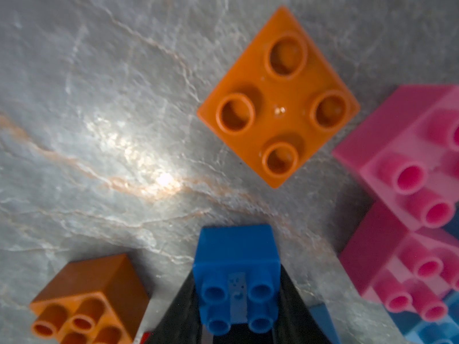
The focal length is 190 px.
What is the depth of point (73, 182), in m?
0.078
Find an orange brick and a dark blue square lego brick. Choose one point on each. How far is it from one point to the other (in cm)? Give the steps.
Orange brick: at (89, 307), depth ≈ 7.4 cm
Dark blue square lego brick: at (236, 262), depth ≈ 7.2 cm
Gap in the image plane ≈ 5.9 cm
Depth gap = 7.4 - 7.2 = 0.2 cm
Total distance = √(gap in the image plane² + depth gap²) = √(5.9² + 0.2²) = 5.9 cm
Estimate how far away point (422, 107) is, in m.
0.055
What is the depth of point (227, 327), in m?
0.079
